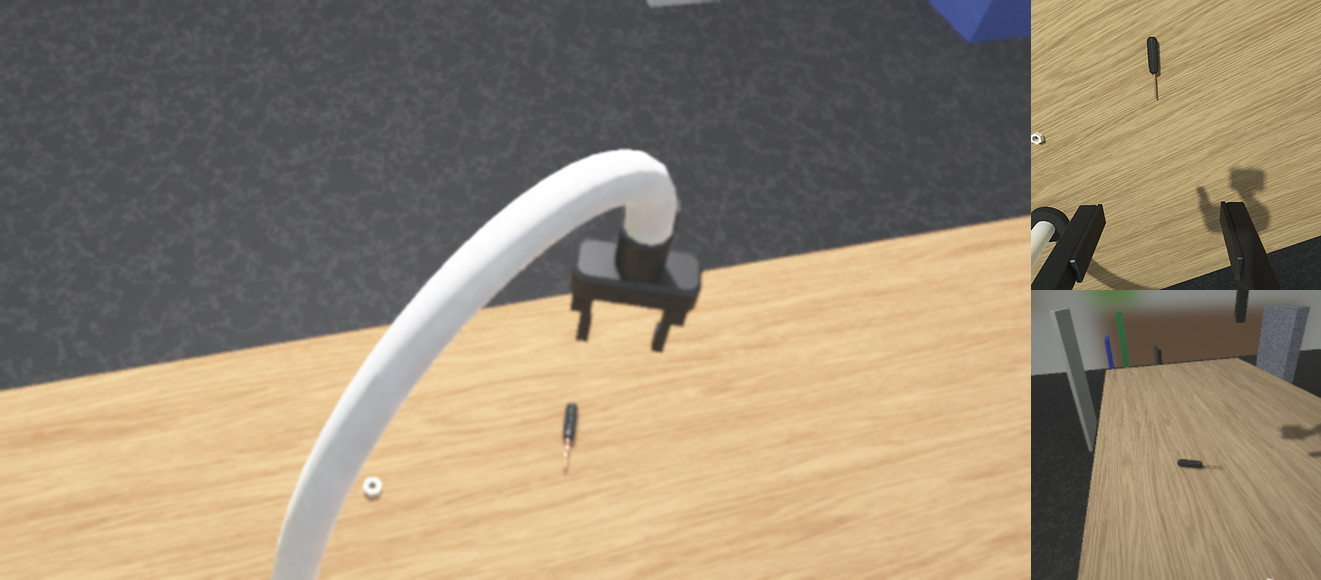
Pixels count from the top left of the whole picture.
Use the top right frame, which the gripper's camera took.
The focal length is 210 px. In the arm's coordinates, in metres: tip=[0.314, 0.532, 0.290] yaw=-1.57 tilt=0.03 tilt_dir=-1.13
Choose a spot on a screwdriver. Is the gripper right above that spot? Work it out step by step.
Screwdriver: pixel (1152, 58)
Where the gripper would land: (1167, 101)
Error right in the picture ≈ -0.021 m
Error up in the picture ≈ 0.073 m
Picture right, in the arm's axes = (cos(yaw), sin(yaw)) = (cos(-1.57), sin(-1.57)) = (0.001, -1.000)
Picture up, in the arm's axes = (-sin(yaw), cos(yaw)) = (1.000, 0.001)
Move = error right × picture right + error up × picture up = -0.021 × (0.001, -1.000) + 0.073 × (1.000, 0.001) = (0.073, 0.021) m
New position = tip + move = (0.314, 0.532) + (0.073, 0.021) = (0.387, 0.553) m
Length of the move = √(0.073² + 0.021²) = 0.076 m
Lined up (within 0.02 m)? 0.076 ≥ 0.02, so no
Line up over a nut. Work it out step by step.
Nut: pixel (1039, 136)
Where the gripper would land: (1167, 101)
Error right in the picture ≈ -0.244 m
Error up in the picture ≈ -0.058 m
Picture right, in the arm's axes = (cos(yaw), sin(yaw)) = (cos(-1.57), sin(-1.57)) = (0.001, -1.000)
Picture up, in the arm's axes = (-sin(yaw), cos(yaw)) = (1.000, 0.001)
Move = error right × picture right + error up × picture up = -0.244 × (0.001, -1.000) + (-0.058) × (1.000, 0.001) = (-0.058, 0.244) m
New position = tip + move = (0.314, 0.532) + (-0.058, 0.244) = (0.256, 0.776) m
Length of the move = √((-0.058)² + 0.244²) = 0.251 m
Lined up to begin with (within 0.02 m)? 0.251 ≥ 0.02, so no
